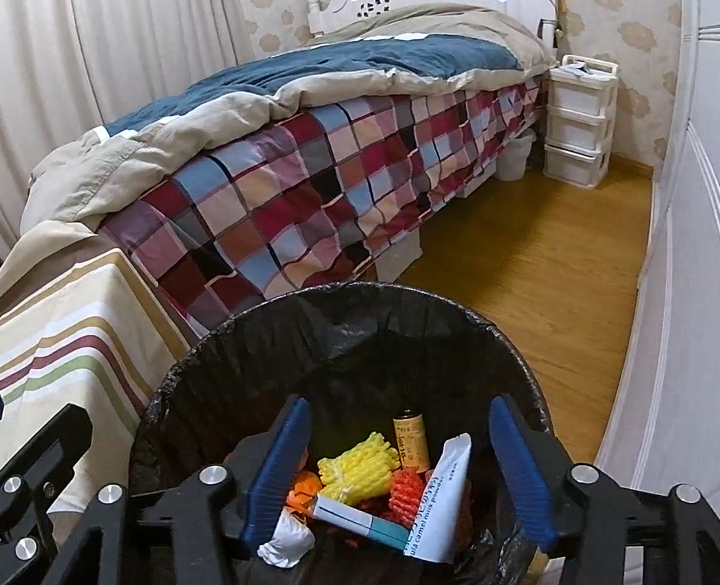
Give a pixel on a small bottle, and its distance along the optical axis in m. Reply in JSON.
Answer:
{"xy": [410, 439], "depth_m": 0.274}

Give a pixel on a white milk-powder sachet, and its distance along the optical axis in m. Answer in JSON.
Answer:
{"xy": [443, 500], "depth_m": 0.209}

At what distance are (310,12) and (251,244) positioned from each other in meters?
2.310

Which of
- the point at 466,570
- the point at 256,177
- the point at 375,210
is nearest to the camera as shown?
the point at 466,570

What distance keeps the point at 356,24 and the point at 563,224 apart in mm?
1510

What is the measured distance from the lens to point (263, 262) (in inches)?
22.98

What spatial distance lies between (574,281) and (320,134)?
86.7 centimetres

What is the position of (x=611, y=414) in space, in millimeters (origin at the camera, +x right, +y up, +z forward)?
(555, -271, 660)

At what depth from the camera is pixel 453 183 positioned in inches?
38.35

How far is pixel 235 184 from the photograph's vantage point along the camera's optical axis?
507 millimetres

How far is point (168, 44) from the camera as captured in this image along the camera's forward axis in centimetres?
157.9

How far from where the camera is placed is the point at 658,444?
0.293 meters

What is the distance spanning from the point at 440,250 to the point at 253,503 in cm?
120.2

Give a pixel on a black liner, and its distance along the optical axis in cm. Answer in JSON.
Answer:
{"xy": [340, 306], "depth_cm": 29.8}

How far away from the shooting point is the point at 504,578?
0.115 meters

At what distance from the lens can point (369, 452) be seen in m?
0.275

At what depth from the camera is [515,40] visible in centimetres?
111.8

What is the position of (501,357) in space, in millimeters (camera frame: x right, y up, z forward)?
(89, -41, 221)

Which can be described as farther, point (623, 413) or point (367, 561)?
point (623, 413)

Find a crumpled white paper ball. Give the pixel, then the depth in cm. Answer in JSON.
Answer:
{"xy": [286, 545], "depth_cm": 21.5}

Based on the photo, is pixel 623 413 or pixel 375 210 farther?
pixel 375 210
